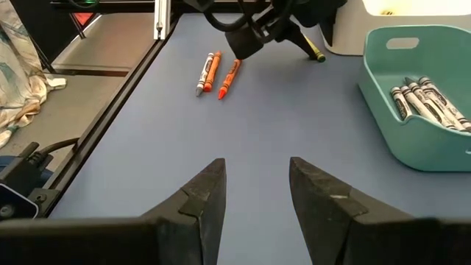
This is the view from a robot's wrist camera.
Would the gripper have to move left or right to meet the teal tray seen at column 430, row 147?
That's right.
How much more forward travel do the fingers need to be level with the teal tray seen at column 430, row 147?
6.4 cm ahead.
